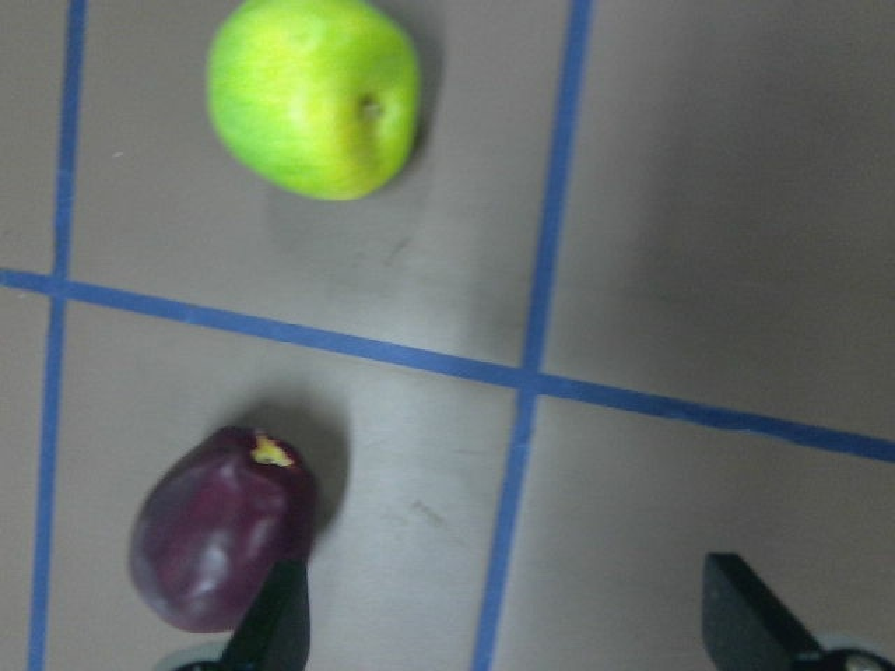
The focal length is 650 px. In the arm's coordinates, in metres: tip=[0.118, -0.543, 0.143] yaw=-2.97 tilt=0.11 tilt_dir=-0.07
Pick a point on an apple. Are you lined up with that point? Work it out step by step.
Apple: at (312, 77)
Going straight down, the gripper lands at: (515, 429)
Gap right in the picture ≈ -0.069 m
Gap up in the picture ≈ 0.146 m
Picture right, in the arm's axes = (cos(yaw), sin(yaw)) = (cos(-2.97), sin(-2.97)) = (-0.985, -0.171)
Picture up, in the arm's axes = (-sin(yaw), cos(yaw)) = (0.171, -0.985)
Move = gap right × picture right + gap up × picture up = -0.069 × (-0.985, -0.171) + 0.146 × (0.171, -0.985) = (0.093, -0.132) m
Target = tip + move = (0.118, -0.543) + (0.093, -0.132) = (0.211, -0.675) m
Distance to move = √(0.093² + (-0.132)²) = 0.161 m
Lined up (within 0.02 m)? 0.161 ≥ 0.02, so no
